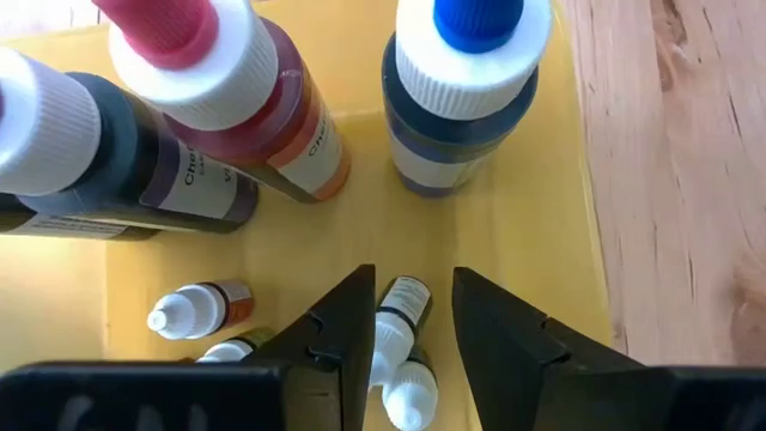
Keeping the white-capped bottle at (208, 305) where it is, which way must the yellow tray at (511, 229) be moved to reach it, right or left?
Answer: left
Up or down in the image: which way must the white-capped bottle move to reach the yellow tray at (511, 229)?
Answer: up
